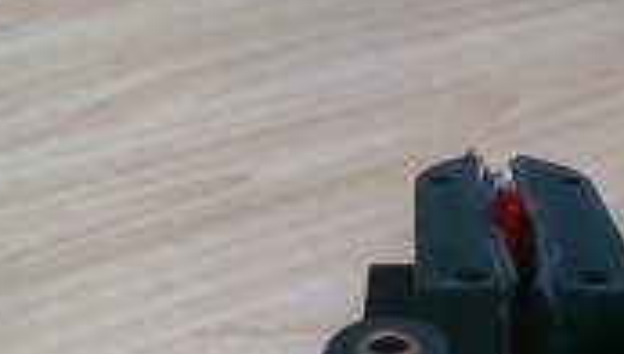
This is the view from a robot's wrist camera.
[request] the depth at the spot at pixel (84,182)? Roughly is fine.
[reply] 27 centimetres
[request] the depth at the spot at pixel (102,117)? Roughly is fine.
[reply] 30 centimetres
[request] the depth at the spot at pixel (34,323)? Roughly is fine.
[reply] 23 centimetres
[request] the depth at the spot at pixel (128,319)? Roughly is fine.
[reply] 23 centimetres
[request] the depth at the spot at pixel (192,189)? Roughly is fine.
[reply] 27 centimetres
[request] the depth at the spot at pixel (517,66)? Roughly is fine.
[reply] 29 centimetres
